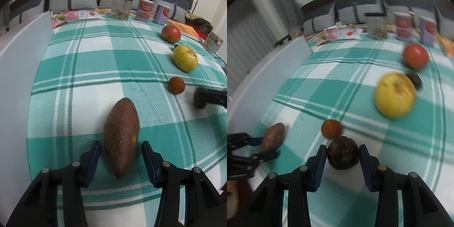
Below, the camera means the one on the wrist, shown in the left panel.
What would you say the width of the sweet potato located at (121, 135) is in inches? about 1.4 inches
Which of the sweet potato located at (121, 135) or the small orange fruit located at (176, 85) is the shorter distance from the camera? the sweet potato
